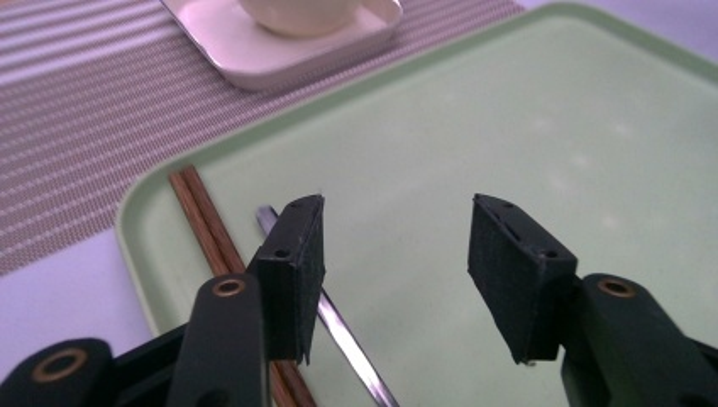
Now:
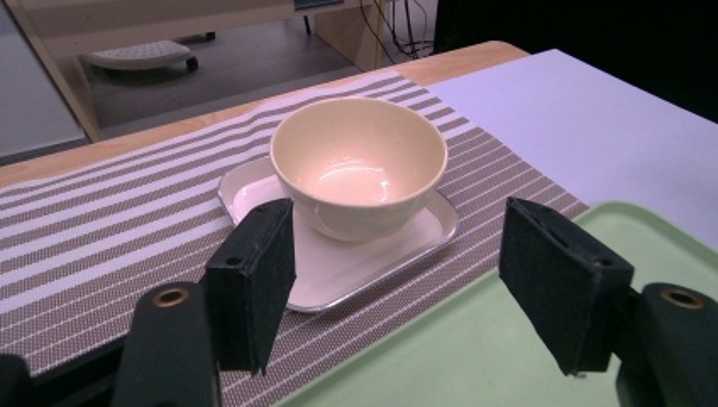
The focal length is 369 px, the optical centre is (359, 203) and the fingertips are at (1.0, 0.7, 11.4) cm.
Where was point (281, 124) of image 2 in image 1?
out of view
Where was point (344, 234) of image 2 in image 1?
[289, 25]
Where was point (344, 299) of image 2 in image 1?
[285, 65]
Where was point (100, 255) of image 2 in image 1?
[29, 61]
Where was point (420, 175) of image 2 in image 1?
out of view
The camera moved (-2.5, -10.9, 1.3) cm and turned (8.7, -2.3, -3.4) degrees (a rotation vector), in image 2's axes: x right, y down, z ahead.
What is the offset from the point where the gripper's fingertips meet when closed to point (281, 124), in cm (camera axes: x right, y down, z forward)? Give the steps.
In image 1: out of view, so can't triangulate
Depth ≈ 26.1 cm
Right of the camera = (x - centre x) * depth / focal length = (281 - 359) * 26.1 / 369 = -5.5 cm
Down from the camera = (y - centre y) * depth / focal length = (124 - 203) * 26.1 / 369 = -5.6 cm
Offset = (right, down, depth) - fingertips = (-5.5, -5.6, 26.1) - (1.0, 0.7, 11.4) = (-6.5, -6.3, 14.7) cm
Is that point where the fingertips would close? no
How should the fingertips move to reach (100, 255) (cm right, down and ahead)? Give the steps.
In image 1: (29, 61)
Lens distortion: small
Without the rotation = (29, 61) rotated by (-8.7, 2.3, 3.4) degrees = (76, 109)
Parallax in y = 109 - 255 = -146 px
Pixels from centre = 109 - 203 = -94 px
Depth = (focal length * move down - pixels from centre * move ahead) / parallax = (369 * (-10.9) - (-94) * 1.3) / (-146) = (-4022.1 - (-122.2)) / (-146) = -3899.9 / (-146) = 26.7 cm
Right of the camera ≈ -19.0 cm
Down from the camera ≈ 3.8 cm
Offset = (right, down, depth) - fingertips = (-19.0, 3.8, 26.7) - (1.0, 0.7, 11.4) = (-20.0, 3.1, 15.3) cm
Is that point where the fingertips would close? no
